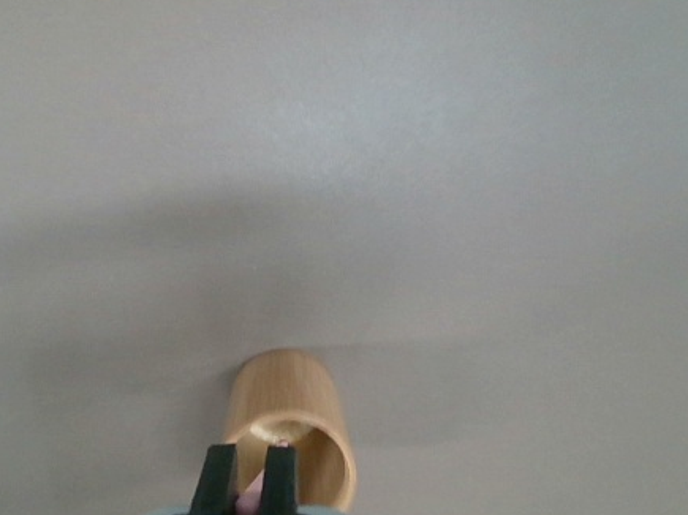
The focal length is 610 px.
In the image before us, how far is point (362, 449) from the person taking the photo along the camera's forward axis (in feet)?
1.592

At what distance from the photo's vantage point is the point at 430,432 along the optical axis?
0.489 metres

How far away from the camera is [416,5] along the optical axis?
0.436 metres

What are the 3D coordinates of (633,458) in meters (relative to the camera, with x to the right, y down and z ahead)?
(0.232, 0.162, 0.510)

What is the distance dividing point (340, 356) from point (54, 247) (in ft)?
0.753

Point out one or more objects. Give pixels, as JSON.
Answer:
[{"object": "chopstick", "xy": [252, 511]}, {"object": "orange-brown cup", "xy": [291, 430]}]

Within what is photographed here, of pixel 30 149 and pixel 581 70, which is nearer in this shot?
pixel 30 149

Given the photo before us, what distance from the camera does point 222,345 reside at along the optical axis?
0.460m

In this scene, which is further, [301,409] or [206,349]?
[206,349]

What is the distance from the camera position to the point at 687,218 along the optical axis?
1.584 ft

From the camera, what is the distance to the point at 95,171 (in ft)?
1.411

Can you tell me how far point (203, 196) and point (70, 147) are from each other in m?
0.102

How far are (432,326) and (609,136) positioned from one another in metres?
0.191

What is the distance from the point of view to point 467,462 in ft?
1.627

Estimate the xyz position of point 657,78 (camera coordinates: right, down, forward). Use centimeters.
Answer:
(22.7, -13.1, 46.3)

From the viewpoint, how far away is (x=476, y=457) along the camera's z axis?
49.6 cm

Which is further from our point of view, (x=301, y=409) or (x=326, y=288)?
(x=326, y=288)

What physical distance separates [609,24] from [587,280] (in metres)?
0.187
